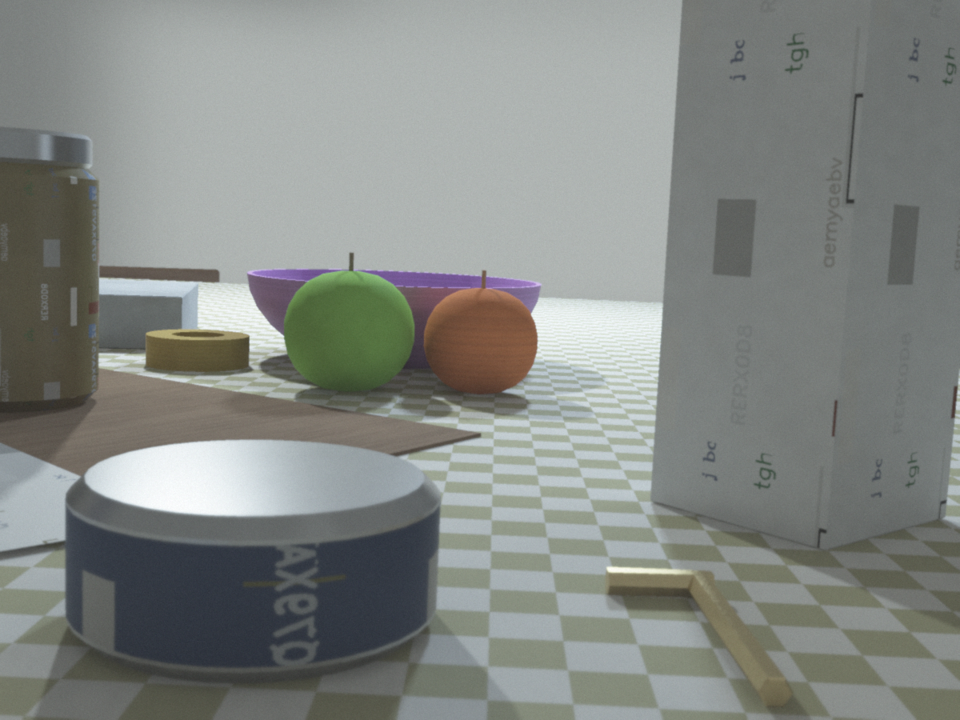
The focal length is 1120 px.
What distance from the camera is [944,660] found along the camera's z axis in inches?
10.14

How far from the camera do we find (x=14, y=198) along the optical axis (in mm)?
485

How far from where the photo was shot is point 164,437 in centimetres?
46.2

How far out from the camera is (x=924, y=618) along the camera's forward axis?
0.939 ft

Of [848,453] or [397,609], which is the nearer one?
[397,609]

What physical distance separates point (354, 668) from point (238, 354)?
1.523 feet

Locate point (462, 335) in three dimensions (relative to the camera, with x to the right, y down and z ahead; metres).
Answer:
(-0.009, -0.013, 0.598)

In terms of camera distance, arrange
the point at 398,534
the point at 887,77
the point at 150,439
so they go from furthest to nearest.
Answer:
the point at 150,439, the point at 887,77, the point at 398,534

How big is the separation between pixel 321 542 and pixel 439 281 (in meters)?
0.627

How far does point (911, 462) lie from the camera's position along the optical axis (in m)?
0.370

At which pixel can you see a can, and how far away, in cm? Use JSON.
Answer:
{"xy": [250, 558], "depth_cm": 22.1}

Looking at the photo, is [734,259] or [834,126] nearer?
[834,126]

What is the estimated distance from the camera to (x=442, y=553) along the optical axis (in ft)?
1.061

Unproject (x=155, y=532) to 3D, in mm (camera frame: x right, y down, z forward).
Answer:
(-64, 34, 222)

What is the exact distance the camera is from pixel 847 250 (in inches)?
13.06

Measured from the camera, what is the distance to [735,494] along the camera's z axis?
1.203 ft

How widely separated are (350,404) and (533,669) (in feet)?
1.130
